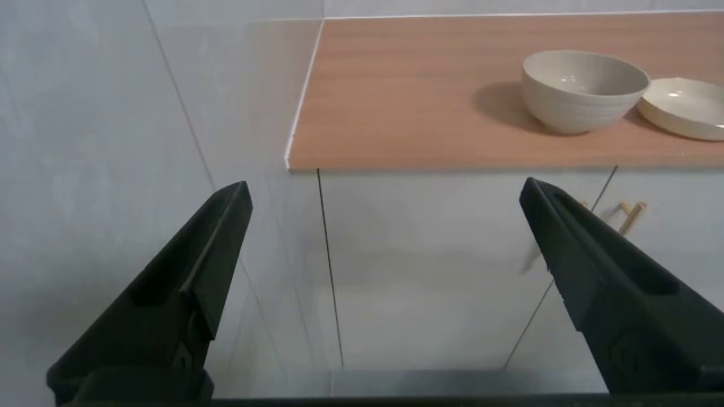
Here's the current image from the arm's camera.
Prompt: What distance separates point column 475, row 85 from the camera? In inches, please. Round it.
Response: 23

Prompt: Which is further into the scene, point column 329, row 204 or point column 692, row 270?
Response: point column 692, row 270

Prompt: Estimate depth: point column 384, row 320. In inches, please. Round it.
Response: 29

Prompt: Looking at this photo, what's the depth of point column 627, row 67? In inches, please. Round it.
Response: 19

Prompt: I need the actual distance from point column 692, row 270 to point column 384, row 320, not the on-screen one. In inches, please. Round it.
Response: 22

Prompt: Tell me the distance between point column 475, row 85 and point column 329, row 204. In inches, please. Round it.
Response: 12

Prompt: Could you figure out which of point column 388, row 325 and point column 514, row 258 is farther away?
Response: point column 388, row 325

